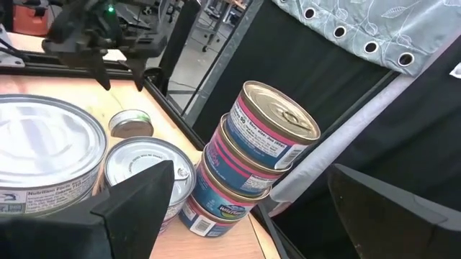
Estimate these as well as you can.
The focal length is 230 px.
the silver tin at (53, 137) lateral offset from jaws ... Left 0.13 m.
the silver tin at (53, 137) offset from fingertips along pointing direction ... 0.05 m.
